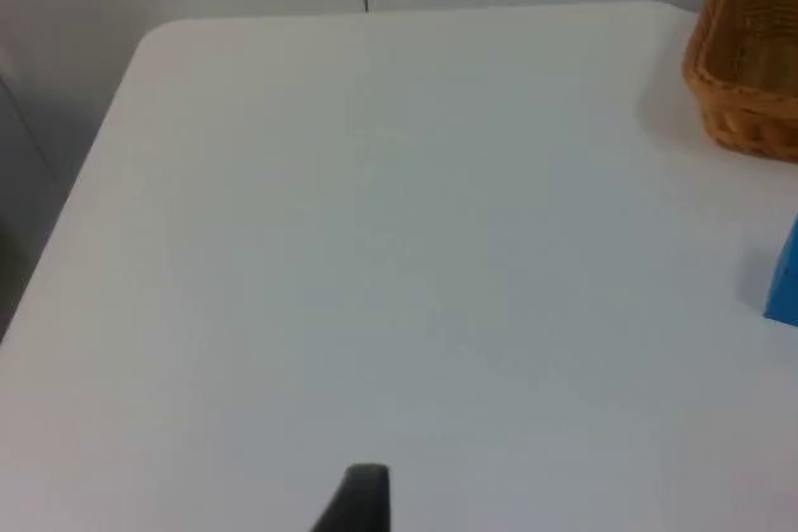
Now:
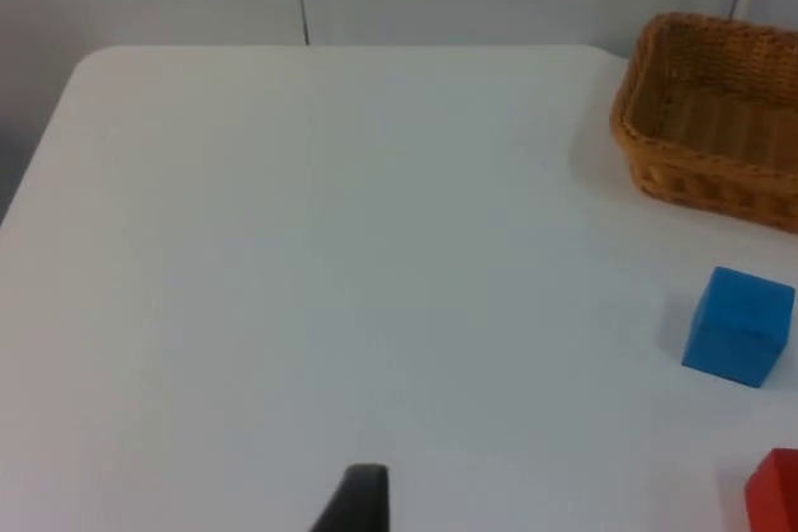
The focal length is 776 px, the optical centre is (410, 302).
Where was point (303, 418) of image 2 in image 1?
[368, 373]
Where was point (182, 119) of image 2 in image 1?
[243, 88]
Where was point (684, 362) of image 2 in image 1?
[767, 314]
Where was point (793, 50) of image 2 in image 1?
out of view
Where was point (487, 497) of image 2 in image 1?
[559, 450]
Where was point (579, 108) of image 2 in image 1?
[647, 63]
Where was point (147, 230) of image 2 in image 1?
[211, 194]
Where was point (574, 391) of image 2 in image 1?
[648, 345]
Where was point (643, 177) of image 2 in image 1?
[718, 127]
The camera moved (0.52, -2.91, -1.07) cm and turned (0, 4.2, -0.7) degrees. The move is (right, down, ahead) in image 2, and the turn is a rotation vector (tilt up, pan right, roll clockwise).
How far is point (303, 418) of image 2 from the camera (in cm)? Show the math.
Same point in image 1: (368, 373)
Lens distortion: small
Without the rotation = (368, 373) rotated by (0, -4.2, 0.7) degrees = (310, 373)
Parallax in y = 373 - 418 = -45 px
Pixels from centre = 373 - 302 = 71 px
Depth = (focal length · move down - pixels from centre · move ahead) / parallax = (776 · (-2.91) - 71 · (-1.07)) / (-45) = (-2258.16 - (-75.97)) / (-45) = -2182.19 / (-45) = 48.5 cm
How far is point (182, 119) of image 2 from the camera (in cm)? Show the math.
Same point in image 1: (243, 88)
Lens distortion: small
Without the rotation = (243, 88) rotated by (0, -4.2, 0.7) degrees = (185, 82)
Parallax in y = 82 - 119 = -37 px
Pixels from centre = 82 - 302 = -220 px
Depth = (focal length · move down - pixels from centre · move ahead) / parallax = (776 · (-2.91) - (-220) · (-1.07)) / (-37) = (-2258.16 - 235.4) / (-37) = -2493.56 / (-37) = 67.4 cm
